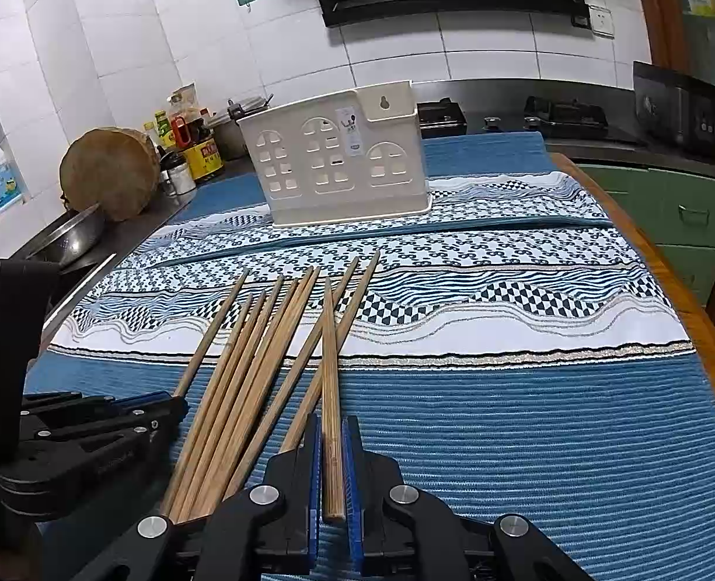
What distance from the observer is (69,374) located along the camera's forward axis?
0.944 ft

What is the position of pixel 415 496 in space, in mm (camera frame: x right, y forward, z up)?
(15, 75, -48)

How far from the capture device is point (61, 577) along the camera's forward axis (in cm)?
11.0

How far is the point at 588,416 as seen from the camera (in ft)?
0.511

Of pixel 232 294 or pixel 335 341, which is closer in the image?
pixel 335 341

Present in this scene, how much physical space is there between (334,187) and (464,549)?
0.368 meters

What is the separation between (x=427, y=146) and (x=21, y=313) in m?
0.595

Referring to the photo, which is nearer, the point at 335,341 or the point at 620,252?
the point at 335,341

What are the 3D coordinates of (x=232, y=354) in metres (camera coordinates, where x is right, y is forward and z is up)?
(-0.094, 0.254, -0.046)

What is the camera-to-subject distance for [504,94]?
3.399ft

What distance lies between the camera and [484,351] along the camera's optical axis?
210mm

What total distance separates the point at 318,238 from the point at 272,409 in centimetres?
22.0

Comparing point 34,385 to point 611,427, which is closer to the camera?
point 611,427

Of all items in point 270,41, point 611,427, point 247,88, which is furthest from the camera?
point 247,88

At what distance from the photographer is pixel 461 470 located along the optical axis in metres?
0.152

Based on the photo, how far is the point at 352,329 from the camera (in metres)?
0.252

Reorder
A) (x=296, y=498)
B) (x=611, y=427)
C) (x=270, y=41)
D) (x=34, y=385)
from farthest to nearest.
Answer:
(x=270, y=41) > (x=34, y=385) > (x=611, y=427) > (x=296, y=498)

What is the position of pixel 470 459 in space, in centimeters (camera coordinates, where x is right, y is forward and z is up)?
(5.7, 15.5, -8.0)

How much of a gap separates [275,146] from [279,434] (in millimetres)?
306

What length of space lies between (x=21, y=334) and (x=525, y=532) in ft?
0.571

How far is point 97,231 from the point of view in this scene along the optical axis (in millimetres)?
780

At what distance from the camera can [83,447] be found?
0.112 meters

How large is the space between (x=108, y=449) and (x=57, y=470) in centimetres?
2.9
